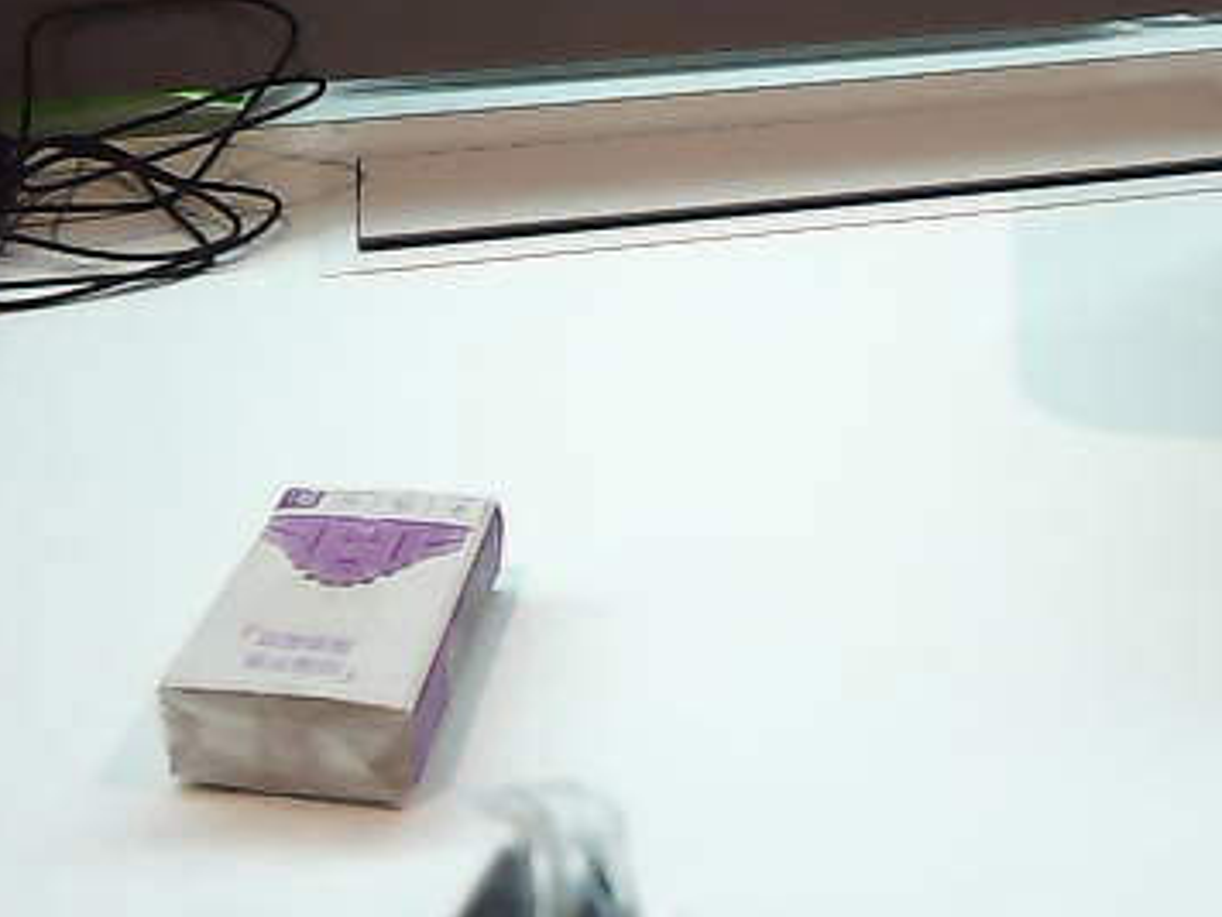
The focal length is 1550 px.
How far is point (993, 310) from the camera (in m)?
0.518
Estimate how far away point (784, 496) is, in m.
0.424
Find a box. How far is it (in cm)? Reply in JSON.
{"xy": [314, 674], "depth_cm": 32.5}
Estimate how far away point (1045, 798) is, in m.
0.328
